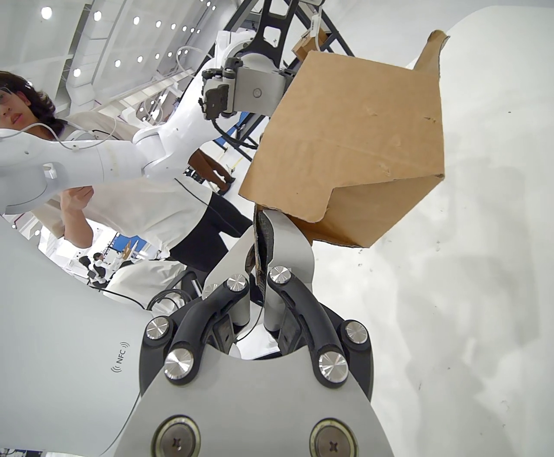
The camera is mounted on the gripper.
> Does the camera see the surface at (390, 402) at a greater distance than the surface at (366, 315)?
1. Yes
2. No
2
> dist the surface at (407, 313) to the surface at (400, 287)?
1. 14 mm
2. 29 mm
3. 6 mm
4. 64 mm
2
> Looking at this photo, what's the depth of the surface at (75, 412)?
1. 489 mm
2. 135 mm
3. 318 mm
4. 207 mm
4
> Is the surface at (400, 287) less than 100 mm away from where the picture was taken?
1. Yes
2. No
2
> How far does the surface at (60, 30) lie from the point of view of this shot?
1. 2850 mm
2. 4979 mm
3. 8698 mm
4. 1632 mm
1
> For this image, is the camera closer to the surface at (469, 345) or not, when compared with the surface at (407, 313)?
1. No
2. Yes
2
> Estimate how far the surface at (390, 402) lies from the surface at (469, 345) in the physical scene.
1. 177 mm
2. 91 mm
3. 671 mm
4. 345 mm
2
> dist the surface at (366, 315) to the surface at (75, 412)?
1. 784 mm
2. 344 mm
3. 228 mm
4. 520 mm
2
